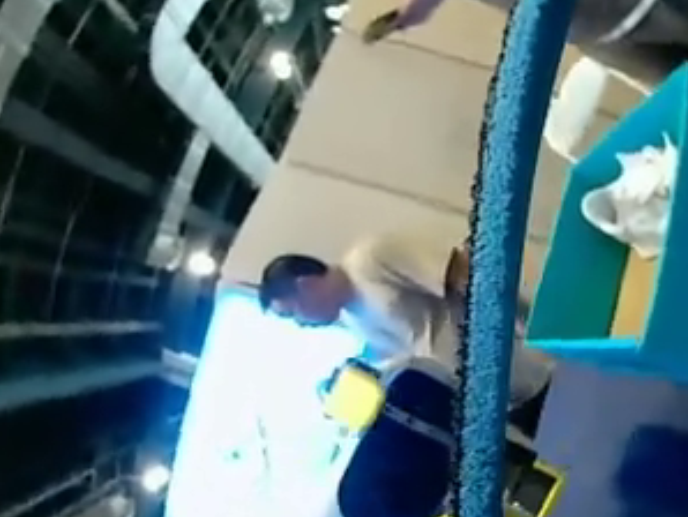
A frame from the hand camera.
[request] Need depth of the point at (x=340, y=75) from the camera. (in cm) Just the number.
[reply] 240.5
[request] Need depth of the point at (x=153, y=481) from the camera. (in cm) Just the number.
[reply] 586.7
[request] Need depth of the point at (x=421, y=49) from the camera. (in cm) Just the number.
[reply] 239.2
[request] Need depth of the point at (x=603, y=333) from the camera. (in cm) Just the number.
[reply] 67.5
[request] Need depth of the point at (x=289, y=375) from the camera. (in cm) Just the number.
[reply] 188.4
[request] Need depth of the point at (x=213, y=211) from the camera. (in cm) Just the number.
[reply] 664.2
